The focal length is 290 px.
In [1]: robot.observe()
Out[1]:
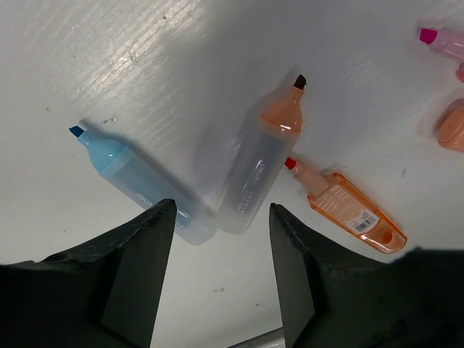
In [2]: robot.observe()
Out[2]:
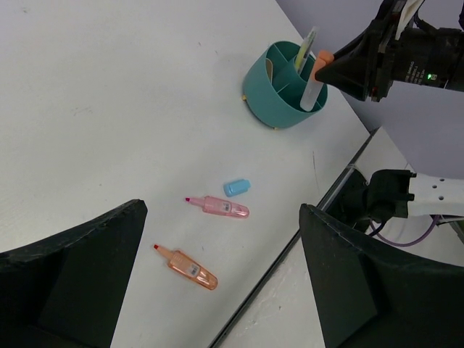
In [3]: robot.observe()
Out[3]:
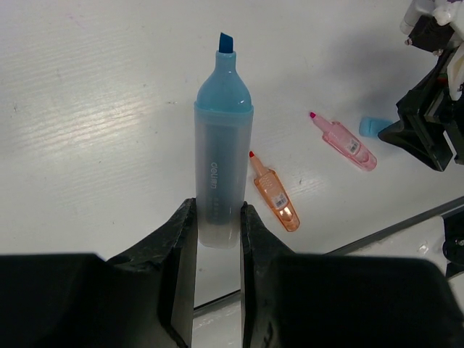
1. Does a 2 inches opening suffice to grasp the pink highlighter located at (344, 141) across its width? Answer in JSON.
{"estimate": true}
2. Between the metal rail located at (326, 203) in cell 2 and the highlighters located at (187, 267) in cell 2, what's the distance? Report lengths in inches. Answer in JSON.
{"estimate_in": 12.9}
